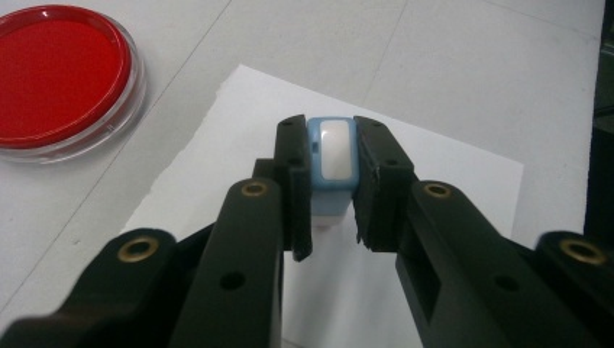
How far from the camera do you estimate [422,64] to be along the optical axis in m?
0.164

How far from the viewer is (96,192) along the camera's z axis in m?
0.132

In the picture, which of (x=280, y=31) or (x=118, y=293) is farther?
(x=280, y=31)

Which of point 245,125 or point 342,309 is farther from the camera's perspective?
point 245,125

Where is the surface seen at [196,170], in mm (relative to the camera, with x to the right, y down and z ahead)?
(-49, -2, 138)

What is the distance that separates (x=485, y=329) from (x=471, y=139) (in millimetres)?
120

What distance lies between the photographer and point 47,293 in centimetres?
11.7

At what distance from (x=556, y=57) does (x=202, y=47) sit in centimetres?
19.1

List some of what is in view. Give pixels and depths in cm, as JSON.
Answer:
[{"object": "small blue stamp", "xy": [333, 163], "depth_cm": 10.1}]

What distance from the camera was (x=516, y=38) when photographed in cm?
17.4

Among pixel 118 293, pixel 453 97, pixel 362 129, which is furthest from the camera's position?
pixel 453 97

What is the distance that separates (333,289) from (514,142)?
4.36 inches

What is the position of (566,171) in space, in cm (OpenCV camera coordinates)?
(12.1, -0.1, 14.5)

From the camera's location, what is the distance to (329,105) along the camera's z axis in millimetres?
153

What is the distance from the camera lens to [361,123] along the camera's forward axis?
0.353ft

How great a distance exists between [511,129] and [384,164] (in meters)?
0.106

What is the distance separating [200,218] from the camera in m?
0.130

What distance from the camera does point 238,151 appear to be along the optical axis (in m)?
0.142
